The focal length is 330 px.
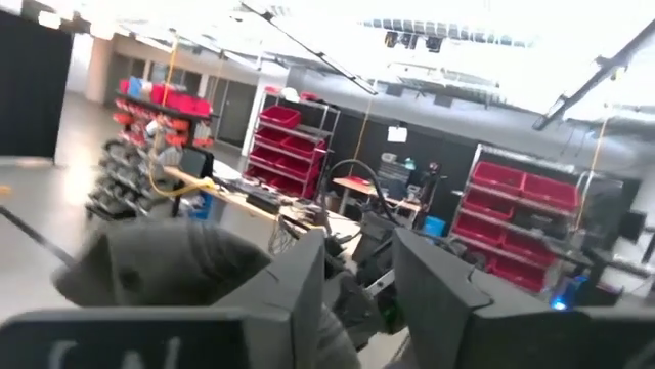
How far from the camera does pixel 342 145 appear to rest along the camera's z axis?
5.466m

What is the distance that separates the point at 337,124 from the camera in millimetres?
5518

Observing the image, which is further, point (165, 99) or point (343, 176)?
point (343, 176)

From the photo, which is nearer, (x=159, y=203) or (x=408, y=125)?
(x=159, y=203)

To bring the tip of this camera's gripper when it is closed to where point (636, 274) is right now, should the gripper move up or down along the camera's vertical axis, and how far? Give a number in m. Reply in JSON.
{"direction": "down", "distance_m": 0.792}

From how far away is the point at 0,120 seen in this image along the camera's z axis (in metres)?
3.632

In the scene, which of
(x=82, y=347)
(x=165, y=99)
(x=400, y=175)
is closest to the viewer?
(x=82, y=347)

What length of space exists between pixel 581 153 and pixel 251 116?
4.814 m

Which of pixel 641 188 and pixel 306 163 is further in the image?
pixel 306 163

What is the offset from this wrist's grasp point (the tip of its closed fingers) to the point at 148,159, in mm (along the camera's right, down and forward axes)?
(-1586, -262, 2752)

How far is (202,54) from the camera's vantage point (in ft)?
18.630

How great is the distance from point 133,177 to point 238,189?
3.838 feet

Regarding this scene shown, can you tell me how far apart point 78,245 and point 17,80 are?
2.313 meters

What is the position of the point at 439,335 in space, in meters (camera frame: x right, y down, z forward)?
(0.024, 0.033, 0.073)

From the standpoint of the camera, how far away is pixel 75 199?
358.6 cm

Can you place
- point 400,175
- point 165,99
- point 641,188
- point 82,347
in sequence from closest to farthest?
point 82,347 → point 165,99 → point 641,188 → point 400,175

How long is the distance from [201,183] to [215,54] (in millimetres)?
4011

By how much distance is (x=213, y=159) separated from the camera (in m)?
2.749

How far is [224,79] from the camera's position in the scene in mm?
5648

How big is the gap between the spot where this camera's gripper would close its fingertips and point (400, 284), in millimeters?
19

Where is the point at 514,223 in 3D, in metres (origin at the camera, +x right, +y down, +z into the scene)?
(2.217, 0.440, 3.964)

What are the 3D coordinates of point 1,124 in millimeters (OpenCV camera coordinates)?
(-3653, -698, 3650)

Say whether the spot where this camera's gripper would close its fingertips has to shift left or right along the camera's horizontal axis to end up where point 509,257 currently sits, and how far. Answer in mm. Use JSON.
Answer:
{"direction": "right", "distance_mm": 2108}

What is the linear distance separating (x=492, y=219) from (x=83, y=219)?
4499 mm

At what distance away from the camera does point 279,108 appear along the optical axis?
5.692 meters

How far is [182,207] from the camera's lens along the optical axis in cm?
339.6

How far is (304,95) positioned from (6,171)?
4.030 m
